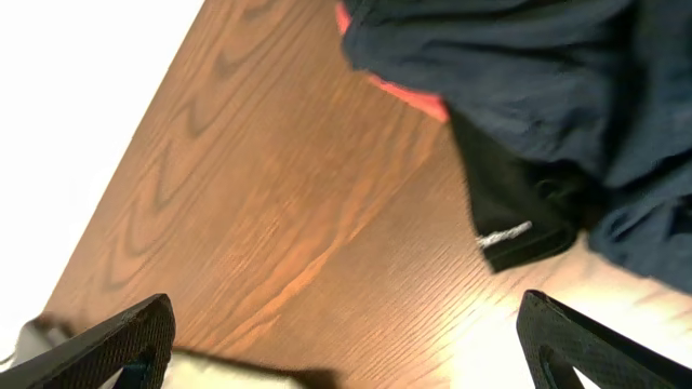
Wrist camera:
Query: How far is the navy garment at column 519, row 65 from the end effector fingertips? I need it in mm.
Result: 258 mm
